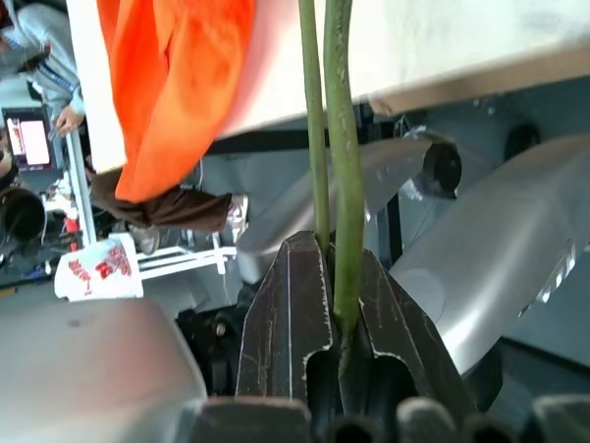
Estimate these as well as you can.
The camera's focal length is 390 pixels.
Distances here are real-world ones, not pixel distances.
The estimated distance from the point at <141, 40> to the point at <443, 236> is 10.3 in.
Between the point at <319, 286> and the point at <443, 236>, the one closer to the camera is the point at <319, 286>.
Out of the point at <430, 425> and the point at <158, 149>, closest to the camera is the point at <430, 425>.
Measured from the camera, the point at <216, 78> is 7.9 in away.
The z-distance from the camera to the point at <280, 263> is 2.9 in.
